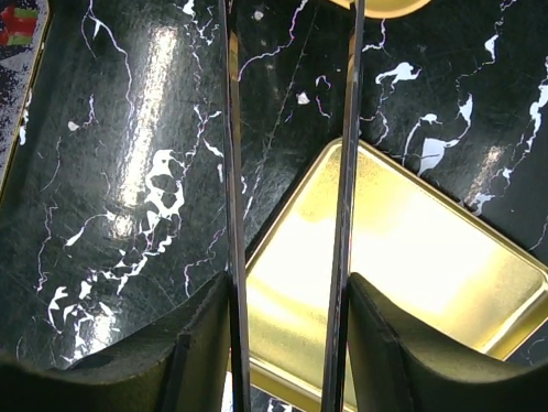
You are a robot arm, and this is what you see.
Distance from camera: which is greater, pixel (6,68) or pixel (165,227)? Pixel (165,227) is farther.
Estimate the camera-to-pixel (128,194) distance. Somewhere near 27.1 centimetres.
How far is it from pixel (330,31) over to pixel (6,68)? 16.8 centimetres or so.
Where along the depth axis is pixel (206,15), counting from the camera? It's 23.4 centimetres away.
